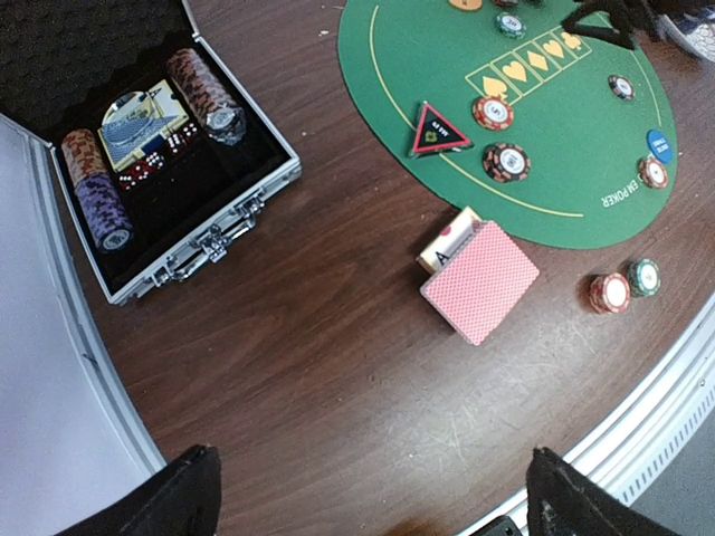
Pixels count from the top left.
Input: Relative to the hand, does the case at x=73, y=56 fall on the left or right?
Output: Left.
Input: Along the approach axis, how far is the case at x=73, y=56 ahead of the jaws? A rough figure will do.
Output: 0.23 metres.
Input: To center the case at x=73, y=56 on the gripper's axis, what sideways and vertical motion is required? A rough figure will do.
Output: Left 0.27 metres and up 0.18 metres.
